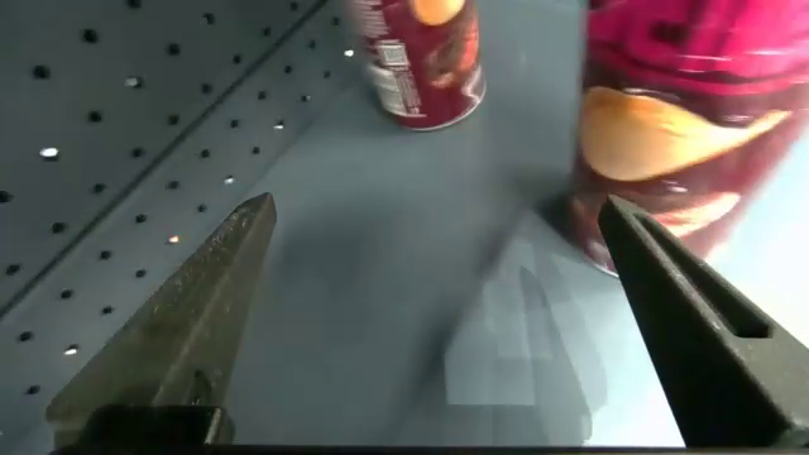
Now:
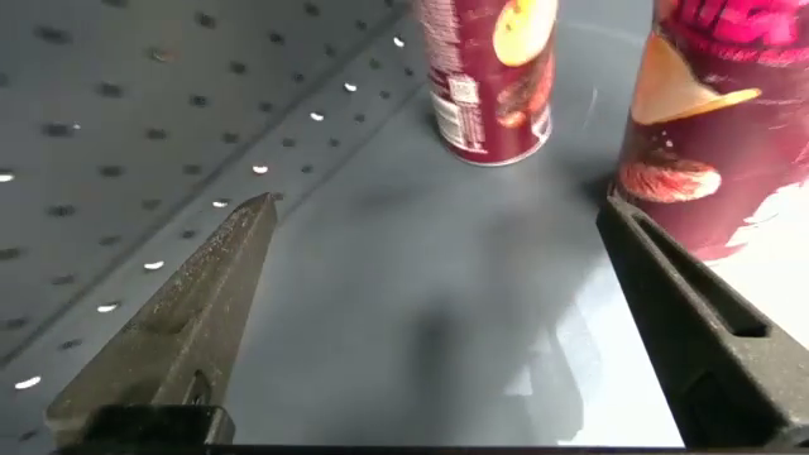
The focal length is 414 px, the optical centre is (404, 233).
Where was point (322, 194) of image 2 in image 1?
[274, 174]
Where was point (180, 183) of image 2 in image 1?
[126, 167]
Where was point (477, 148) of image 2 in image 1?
[415, 113]
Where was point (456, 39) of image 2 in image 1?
[379, 3]
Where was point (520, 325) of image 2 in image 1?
[468, 268]
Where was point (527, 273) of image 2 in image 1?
[472, 221]
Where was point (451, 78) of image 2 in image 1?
[380, 43]
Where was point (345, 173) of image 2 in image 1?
[295, 153]
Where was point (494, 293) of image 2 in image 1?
[442, 243]
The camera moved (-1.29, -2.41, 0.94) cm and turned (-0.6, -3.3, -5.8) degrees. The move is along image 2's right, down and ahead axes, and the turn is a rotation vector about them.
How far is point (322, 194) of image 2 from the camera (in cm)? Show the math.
Same point in image 1: (274, 174)
Lens distortion: small
With the camera's turn undone = (274, 174) rotated by (0.6, 3.3, 5.8) degrees = (306, 159)
Shift in y = 159 − 194 = -35 px
Pixels from centre = 159 − 233 = -74 px
Depth = (focal length × move down − pixels from centre × move ahead) / shift = (414 × (-2.41) − (-74) × 0.94) / (-35) = (-997.74 − (-69.56)) / (-35) = -928.18 / (-35) = 26.5 cm
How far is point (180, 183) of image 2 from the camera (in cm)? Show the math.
Same point in image 1: (126, 167)
Lens distortion: small
With the camera's turn undone = (126, 167) rotated by (0.6, 3.3, 5.8) degrees = (167, 139)
Shift in y = 139 − 183 = -44 px
Pixels from centre = 139 − 233 = -94 px
Depth = (focal length × move down − pixels from centre × move ahead) / shift = (414 × (-2.41) − (-94) × 0.94) / (-44) = (-997.74 − (-88.36)) / (-44) = -909.38 / (-44) = 20.7 cm
